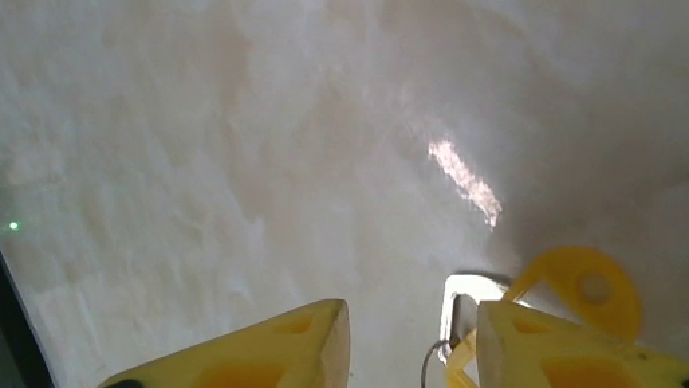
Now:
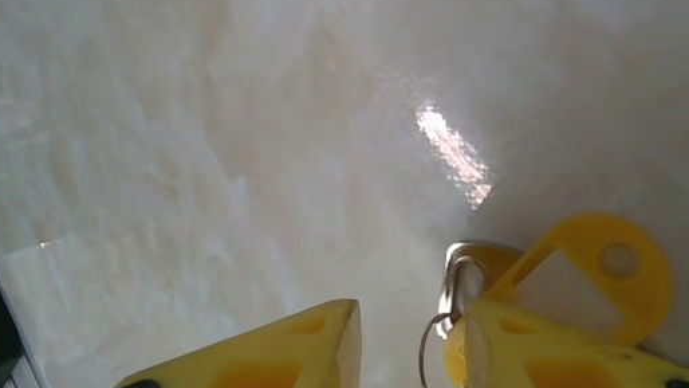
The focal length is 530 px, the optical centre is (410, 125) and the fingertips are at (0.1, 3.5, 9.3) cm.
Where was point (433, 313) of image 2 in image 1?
[434, 339]
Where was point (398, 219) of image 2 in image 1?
[401, 254]
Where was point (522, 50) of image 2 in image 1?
[502, 104]
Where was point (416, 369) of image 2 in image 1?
out of view
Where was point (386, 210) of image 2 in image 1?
[390, 246]
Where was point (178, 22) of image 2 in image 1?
[201, 79]
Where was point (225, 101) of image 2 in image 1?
[244, 150]
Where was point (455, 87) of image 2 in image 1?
[447, 136]
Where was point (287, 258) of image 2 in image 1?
[302, 293]
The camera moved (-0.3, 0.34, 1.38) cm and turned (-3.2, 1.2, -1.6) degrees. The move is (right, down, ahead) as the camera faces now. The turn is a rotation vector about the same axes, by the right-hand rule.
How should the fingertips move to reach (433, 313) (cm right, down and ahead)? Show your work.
Match in image 1: (434, 339)
Lens distortion: small
Corrected for the turn = (434, 339) rotated by (3.2, -1.2, 1.6) degrees = (417, 306)
Shift in x = 417 - 433 = -16 px
Pixels from centre = 417 - 410 = 7 px
Depth = (focal length · move right - pixels from centre · move ahead) / shift = (530 · (-0.3) - 7 · 1.38) / (-16) = (-159 - 9.66) / (-16) = -168.66 / (-16) = 10.5 cm
Right of the camera = (x - centre x) · depth / focal length = (433 - 410) · 10.5 / 530 = 0.5 cm
Down from the camera = (y - centre y) · depth / focal length = (313 - 125) · 10.5 / 530 = 3.7 cm
From the fingertips = (right, down, depth) - fingertips = (0.5, 3.7, 10.5) - (0.1, 3.5, 9.3) = (0.4, 0.2, 1.2) cm
Would closing now pinch that exact spot? maybe
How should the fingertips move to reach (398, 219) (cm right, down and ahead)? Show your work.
Match in image 1: (401, 254)
Lens distortion: small
Corrected for the turn = (401, 254) rotated by (3.2, -1.2, 1.6) degrees = (387, 223)
Shift in x = 387 - 398 = -11 px
Pixels from centre = 387 - 410 = -23 px
Depth = (focal length · move right - pixels from centre · move ahead) / shift = (530 · (-0.3) - (-23) · 1.38) / (-11) = (-159 - (-31.74)) / (-11) = -127.26 / (-11) = 11.6 cm
Right of the camera = (x - centre x) · depth / focal length = (398 - 410) · 11.6 / 530 = -0.3 cm
Down from the camera = (y - centre y) · depth / focal length = (219 - 125) · 11.6 / 530 = 2.1 cm
From the fingertips = (right, down, depth) - fingertips = (-0.3, 2.1, 11.6) - (0.1, 3.5, 9.3) = (-0.4, -1.4, 2.3) cm
Would closing now pinch that exact spot? no
